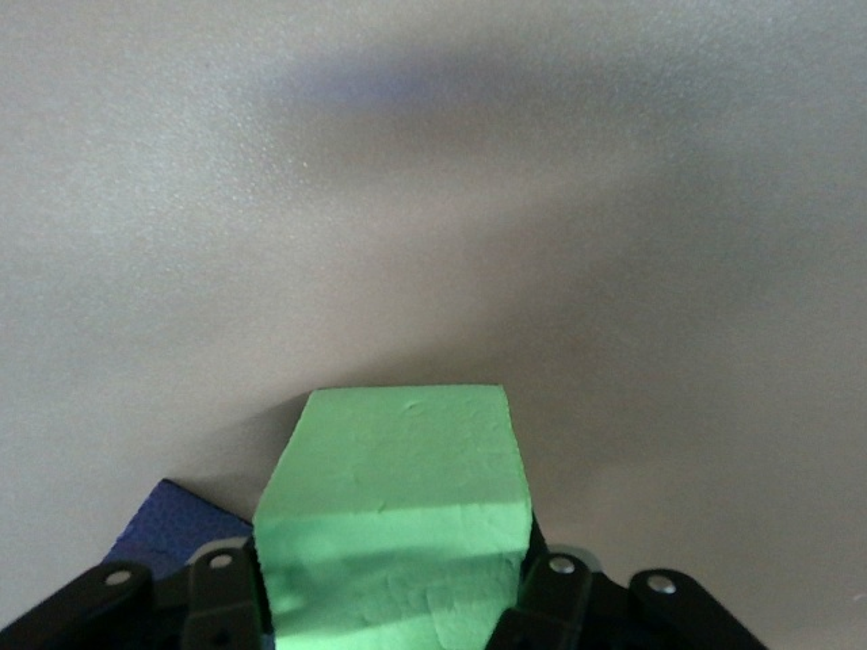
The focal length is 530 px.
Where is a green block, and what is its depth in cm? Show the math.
Position in the image: (393, 520)
Endpoints: (255, 517), (530, 517)
Apparent span = 530 − 255 = 275 px
True span ≈ 5.8 cm
Depth = focal length × true span / apparent span = 530 × 5.8 / 275 = 11.2 cm
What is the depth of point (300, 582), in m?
0.11
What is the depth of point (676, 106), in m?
0.14
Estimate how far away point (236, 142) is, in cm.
13.9
